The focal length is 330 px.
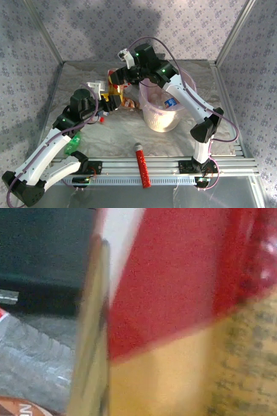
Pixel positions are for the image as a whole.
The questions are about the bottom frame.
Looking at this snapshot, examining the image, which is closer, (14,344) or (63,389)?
(14,344)

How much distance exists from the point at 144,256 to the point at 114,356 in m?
0.02

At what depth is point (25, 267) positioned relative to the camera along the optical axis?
17.23 inches

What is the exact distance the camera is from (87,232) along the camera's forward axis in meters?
0.54

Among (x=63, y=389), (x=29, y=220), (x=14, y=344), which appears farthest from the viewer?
(x=29, y=220)

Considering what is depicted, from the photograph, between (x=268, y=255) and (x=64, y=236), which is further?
(x=64, y=236)

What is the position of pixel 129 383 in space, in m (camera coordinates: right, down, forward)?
(-0.001, 0.012, 0.054)

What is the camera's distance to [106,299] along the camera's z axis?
0.06 metres

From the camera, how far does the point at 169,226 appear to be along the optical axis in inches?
2.05

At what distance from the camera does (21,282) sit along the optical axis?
1.393 feet

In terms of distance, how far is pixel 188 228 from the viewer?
5.1 centimetres

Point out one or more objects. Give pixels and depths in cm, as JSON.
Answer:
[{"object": "black box", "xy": [17, 239], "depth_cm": 46.1}]

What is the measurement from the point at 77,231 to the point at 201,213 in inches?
19.81

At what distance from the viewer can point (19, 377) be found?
406mm

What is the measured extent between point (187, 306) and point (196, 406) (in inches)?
0.62

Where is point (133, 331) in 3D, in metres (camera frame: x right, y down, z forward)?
(-0.001, 0.003, 0.054)

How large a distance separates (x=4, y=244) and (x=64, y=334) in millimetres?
136

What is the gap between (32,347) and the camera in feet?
1.27
